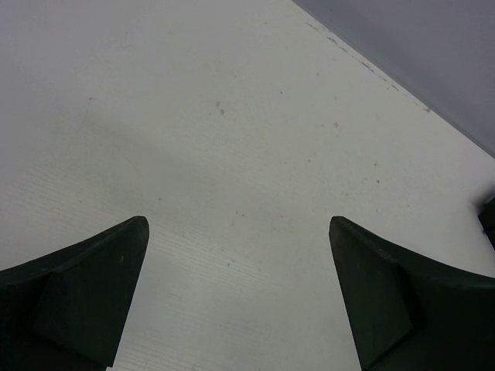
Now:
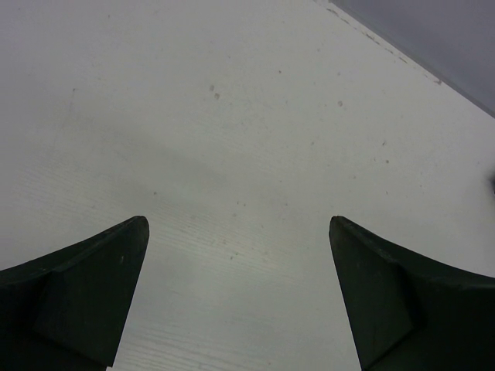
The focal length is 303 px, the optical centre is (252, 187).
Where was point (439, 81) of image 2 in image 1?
[428, 109]
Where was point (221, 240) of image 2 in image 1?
[219, 247]
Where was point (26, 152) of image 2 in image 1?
[42, 154]
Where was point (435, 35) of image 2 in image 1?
[425, 67]
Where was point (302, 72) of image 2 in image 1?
[301, 94]
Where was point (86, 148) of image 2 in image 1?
[98, 153]
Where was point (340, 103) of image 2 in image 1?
[336, 125]
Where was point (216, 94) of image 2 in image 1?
[222, 110]
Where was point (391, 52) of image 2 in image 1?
[385, 80]
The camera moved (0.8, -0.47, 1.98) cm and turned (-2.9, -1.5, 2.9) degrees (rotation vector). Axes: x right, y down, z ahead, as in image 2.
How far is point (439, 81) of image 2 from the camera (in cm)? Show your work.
Match in image 1: (428, 109)
Lens distortion: small
With the camera's turn undone = (428, 109) rotated by (2.9, 1.5, -2.9) degrees = (437, 82)
Disparity in x = 437 - 439 = -2 px, too small to triangulate
Estimated depth: about 54.4 cm
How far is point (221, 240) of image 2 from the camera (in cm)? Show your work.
Match in image 1: (219, 247)
Lens distortion: small
With the camera's turn undone = (219, 247) rotated by (2.9, 1.5, -2.9) degrees = (230, 232)
Disparity in x = 230 - 221 = 9 px, too small to triangulate
Estimated depth: about 31.6 cm
